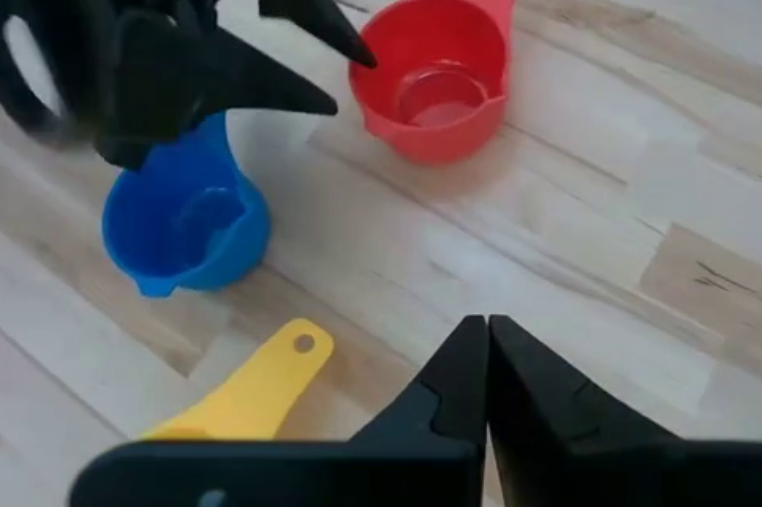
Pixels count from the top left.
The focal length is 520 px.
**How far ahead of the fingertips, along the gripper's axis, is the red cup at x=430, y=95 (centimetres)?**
23.0 centimetres

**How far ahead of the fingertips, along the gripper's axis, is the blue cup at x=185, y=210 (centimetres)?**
20.0 centimetres

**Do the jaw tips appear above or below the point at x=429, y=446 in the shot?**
Above

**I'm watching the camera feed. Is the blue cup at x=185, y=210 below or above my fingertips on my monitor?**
Above

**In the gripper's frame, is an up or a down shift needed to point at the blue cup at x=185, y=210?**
Down

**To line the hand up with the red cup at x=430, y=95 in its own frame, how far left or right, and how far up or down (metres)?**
Left 0.016 metres, up 0.034 metres

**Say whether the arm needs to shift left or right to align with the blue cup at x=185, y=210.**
Left

